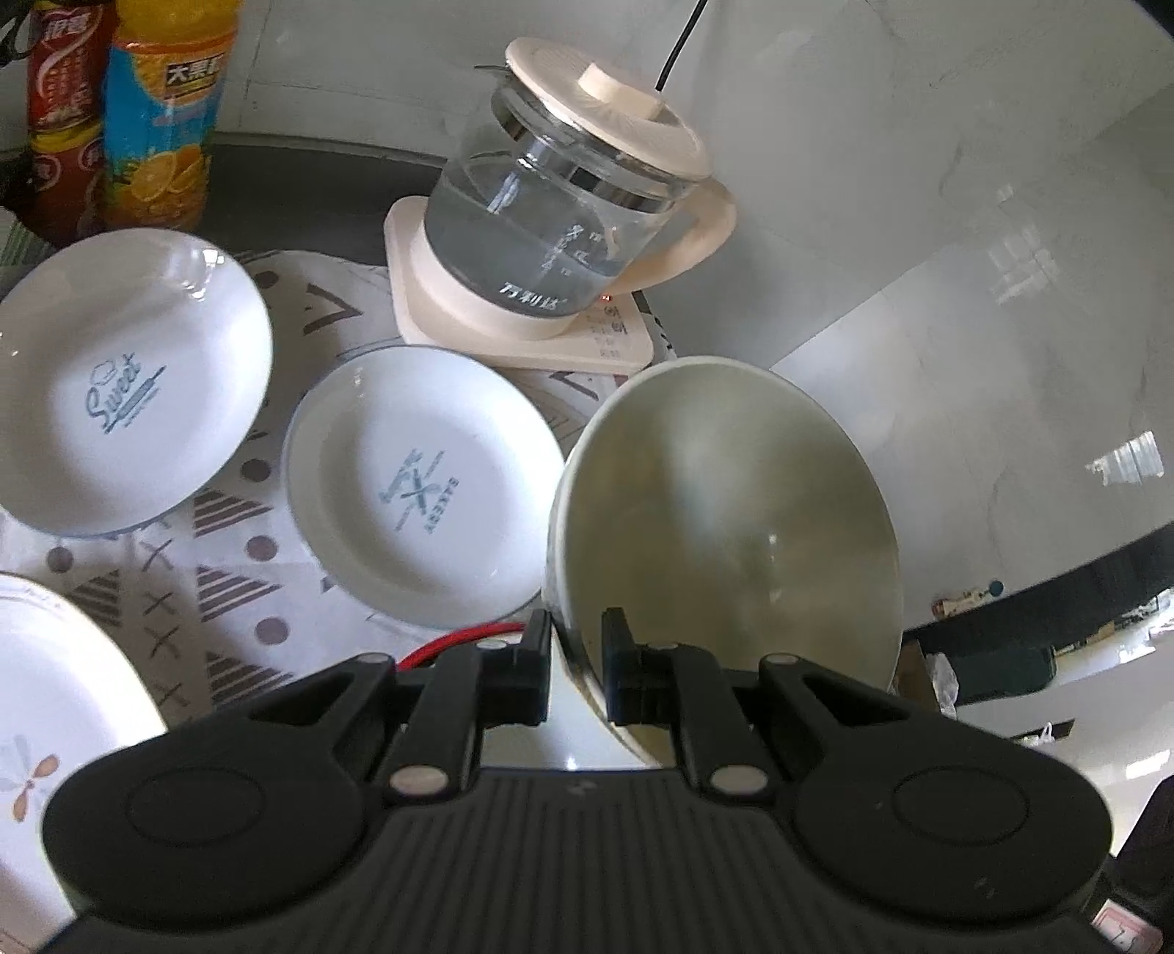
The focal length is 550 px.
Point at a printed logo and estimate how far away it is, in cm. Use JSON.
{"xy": [425, 498], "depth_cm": 31.9}
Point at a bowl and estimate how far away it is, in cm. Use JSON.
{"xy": [715, 505], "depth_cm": 22.1}
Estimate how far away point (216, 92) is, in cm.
20.2
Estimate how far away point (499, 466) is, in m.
0.352
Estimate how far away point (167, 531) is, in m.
0.226
